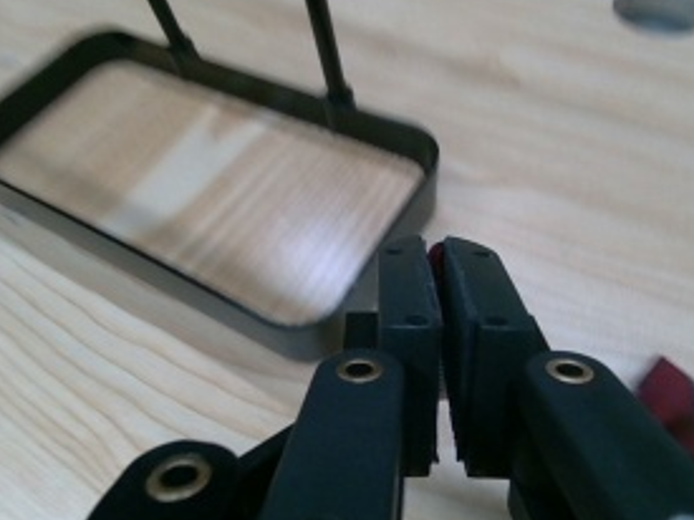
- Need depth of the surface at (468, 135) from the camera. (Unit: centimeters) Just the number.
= 24.8
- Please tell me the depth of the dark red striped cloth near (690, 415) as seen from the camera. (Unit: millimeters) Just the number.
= 155
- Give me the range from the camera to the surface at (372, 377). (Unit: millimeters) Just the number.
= 70
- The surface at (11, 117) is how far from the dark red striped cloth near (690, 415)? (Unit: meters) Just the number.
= 0.305
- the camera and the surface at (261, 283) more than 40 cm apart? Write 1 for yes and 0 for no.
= 0
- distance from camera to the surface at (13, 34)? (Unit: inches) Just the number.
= 13.6
